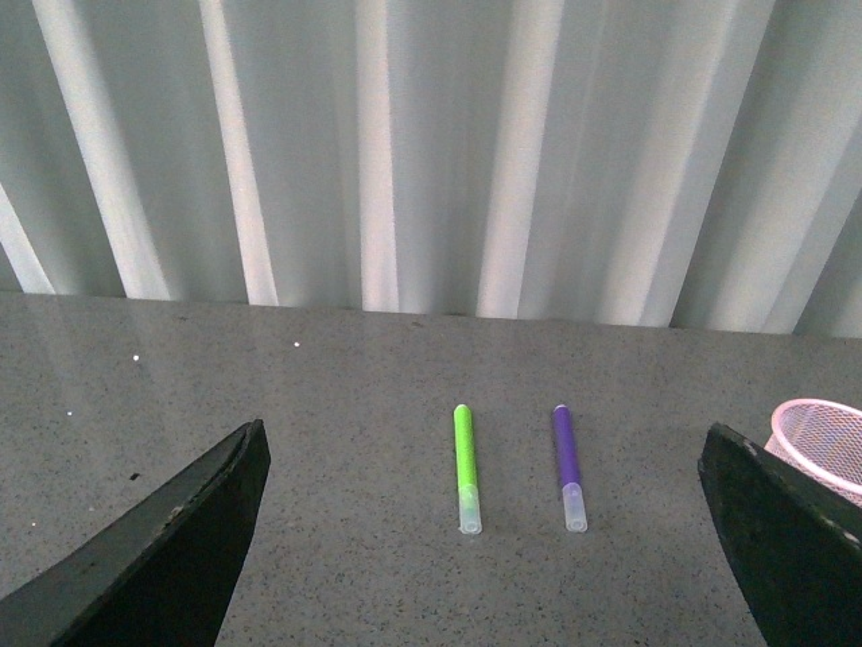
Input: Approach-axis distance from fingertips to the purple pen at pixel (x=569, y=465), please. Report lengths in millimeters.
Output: 258 millimetres
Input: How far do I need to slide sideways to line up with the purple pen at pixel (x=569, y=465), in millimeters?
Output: Right by 108 millimetres
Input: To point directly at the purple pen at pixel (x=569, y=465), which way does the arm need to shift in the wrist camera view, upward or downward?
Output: Down
